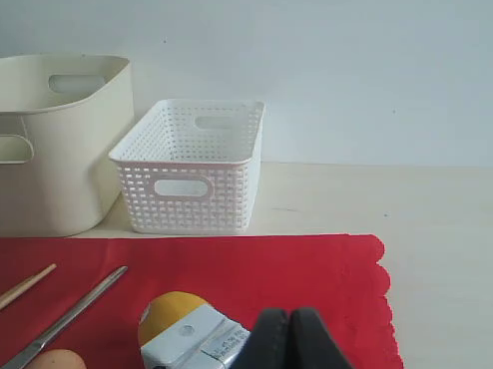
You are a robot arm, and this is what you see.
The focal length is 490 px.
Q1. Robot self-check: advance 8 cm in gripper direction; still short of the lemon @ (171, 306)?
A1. yes

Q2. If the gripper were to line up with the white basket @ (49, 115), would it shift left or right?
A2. left

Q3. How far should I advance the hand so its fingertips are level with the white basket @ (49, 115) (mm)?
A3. 355 mm

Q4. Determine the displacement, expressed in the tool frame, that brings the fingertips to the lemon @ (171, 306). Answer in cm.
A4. left: 8 cm / down: 11 cm / forward: 20 cm

